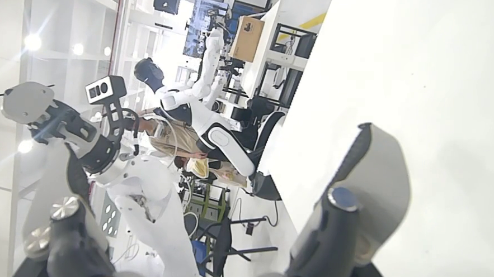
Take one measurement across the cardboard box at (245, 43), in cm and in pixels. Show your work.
True size ≈ 29.6 cm
Edge pixels: (241, 60), (252, 18)
Size in pixels = √((252 − 241)² + (60 − 18)²) = 43 px
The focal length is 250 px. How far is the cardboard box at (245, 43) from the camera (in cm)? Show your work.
Depth = focal length × true size ÷ size in pixels = 250 × 29.6 ÷ 43 = 172.1 cm
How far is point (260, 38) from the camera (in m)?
1.77
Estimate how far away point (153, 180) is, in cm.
43.4
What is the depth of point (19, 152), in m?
3.54
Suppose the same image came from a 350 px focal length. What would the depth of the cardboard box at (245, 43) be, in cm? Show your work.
Depth = focal length × true size ÷ size in pixels = 350 × 29.6 ÷ 43 = 240.9 cm
